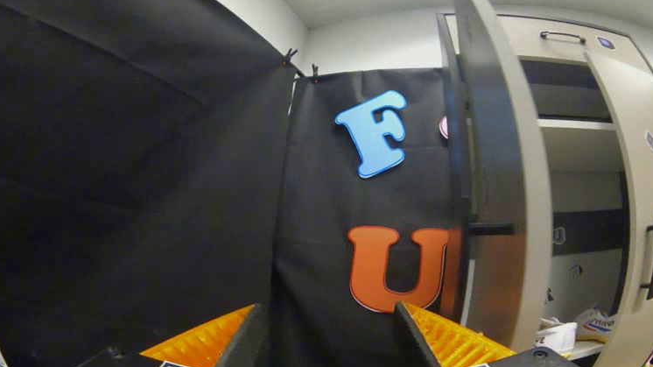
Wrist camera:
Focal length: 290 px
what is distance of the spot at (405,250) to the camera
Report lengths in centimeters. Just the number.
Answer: 81.7
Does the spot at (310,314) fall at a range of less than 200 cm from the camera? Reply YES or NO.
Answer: YES
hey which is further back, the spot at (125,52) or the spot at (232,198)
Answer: spot at (232,198)
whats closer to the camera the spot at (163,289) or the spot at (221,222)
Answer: spot at (163,289)
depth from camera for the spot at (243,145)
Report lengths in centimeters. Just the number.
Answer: 80.3
